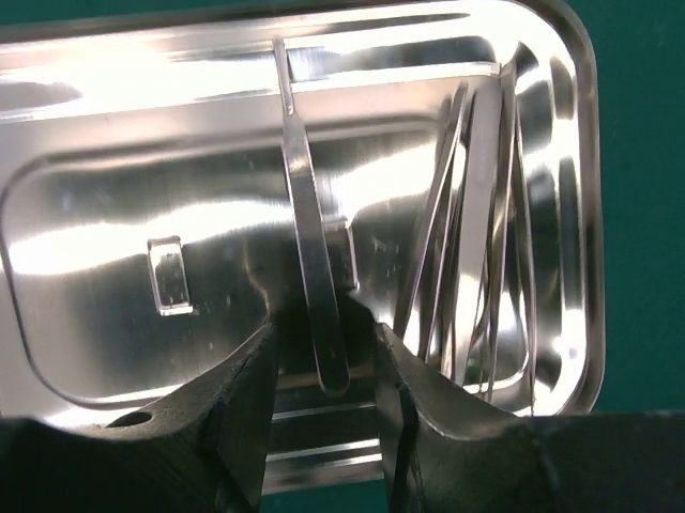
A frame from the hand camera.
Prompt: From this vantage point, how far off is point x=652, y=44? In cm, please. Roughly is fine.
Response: 15 cm

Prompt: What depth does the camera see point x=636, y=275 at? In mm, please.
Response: 162 mm

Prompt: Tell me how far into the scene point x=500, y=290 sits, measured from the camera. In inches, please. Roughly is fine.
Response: 6 in

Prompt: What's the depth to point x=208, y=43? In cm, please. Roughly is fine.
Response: 14 cm

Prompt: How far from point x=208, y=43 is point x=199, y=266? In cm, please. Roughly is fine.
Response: 8 cm

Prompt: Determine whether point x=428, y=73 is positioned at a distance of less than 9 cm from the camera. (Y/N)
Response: N

